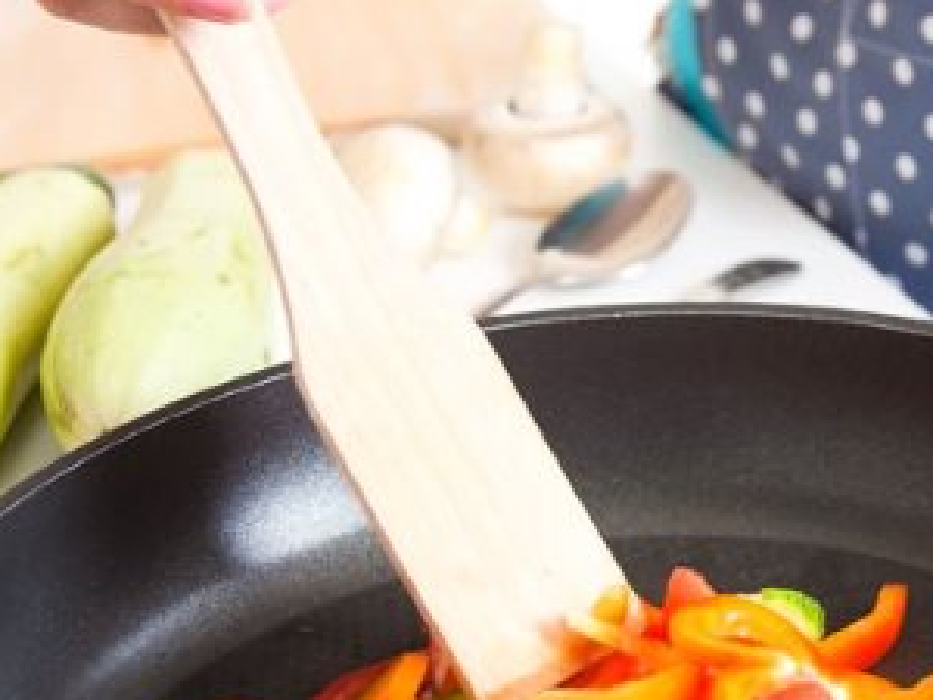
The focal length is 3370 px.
farther from camera: the metal spoon seen at 601,234 or the wooden spatula?
Answer: metal spoon
